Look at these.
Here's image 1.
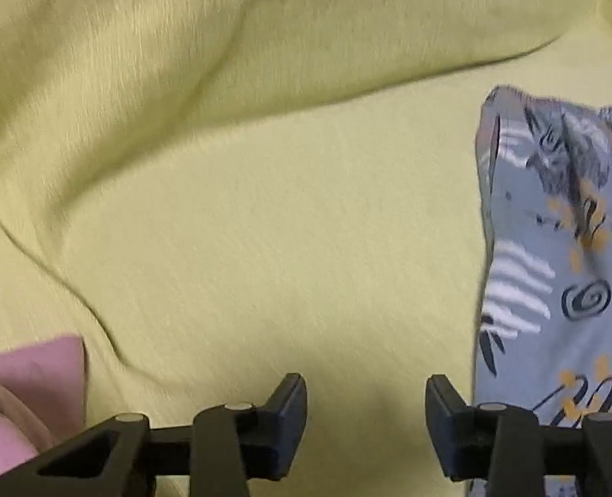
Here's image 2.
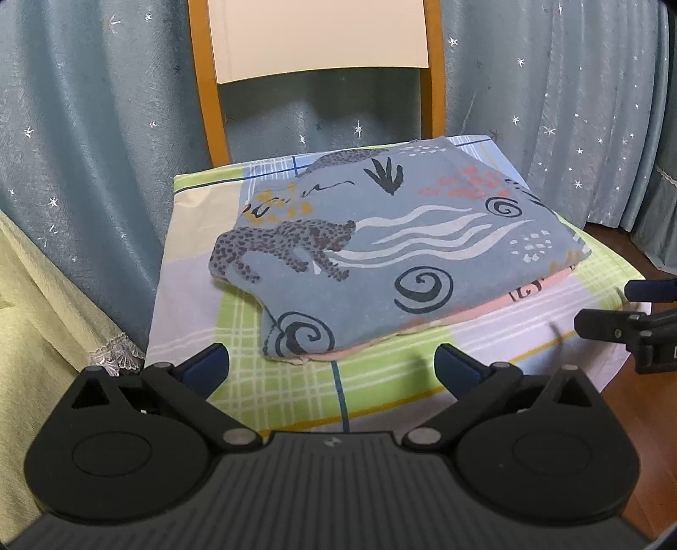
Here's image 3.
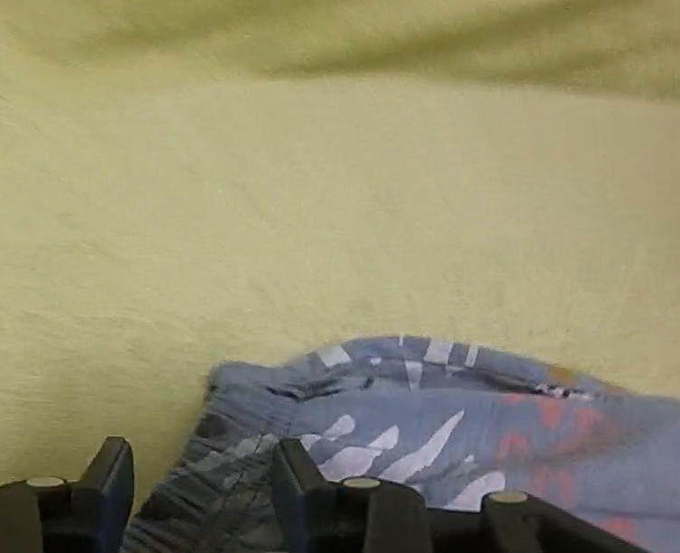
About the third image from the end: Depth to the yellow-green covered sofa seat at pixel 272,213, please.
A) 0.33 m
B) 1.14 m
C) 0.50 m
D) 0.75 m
A
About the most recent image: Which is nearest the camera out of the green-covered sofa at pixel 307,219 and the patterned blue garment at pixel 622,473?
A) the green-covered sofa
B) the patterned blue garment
B
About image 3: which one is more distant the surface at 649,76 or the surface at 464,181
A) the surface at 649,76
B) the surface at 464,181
A
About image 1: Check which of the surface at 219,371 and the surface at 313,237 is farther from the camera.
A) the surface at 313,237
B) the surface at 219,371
A
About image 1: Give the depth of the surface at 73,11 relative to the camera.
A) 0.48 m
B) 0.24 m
B
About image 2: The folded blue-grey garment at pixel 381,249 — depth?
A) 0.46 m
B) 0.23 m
B
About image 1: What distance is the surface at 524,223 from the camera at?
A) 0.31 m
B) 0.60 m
A
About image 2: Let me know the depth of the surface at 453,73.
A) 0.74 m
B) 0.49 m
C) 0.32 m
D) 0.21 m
B
